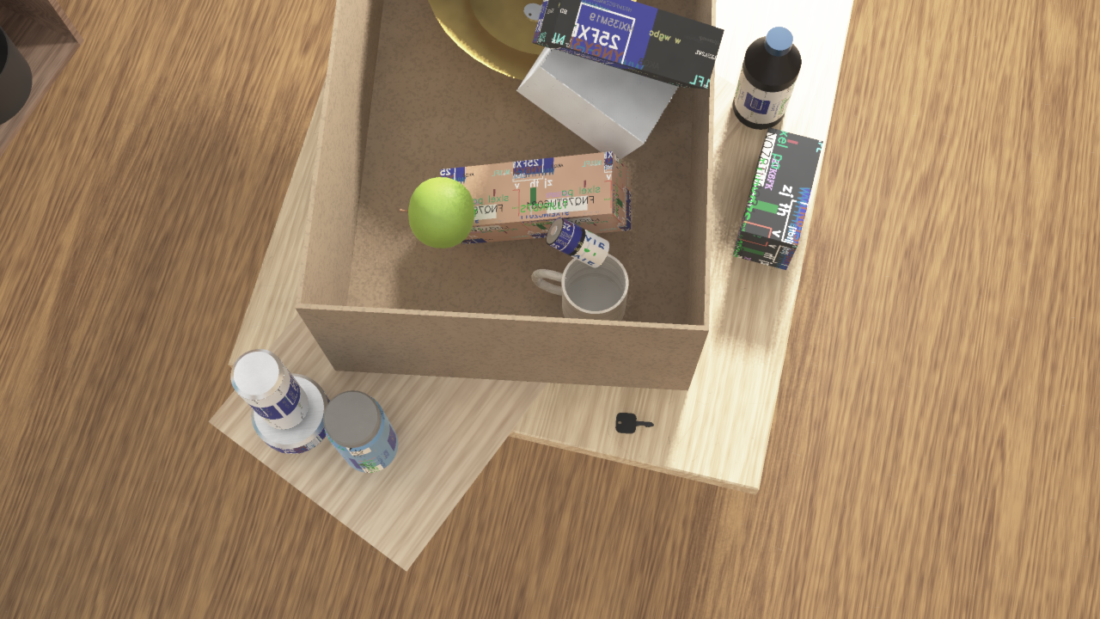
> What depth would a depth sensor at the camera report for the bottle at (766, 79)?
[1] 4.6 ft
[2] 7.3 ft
[1]
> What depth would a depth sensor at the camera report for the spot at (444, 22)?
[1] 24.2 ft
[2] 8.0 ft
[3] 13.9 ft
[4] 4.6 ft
[4]
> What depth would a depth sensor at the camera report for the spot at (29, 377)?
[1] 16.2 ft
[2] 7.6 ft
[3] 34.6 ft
[2]
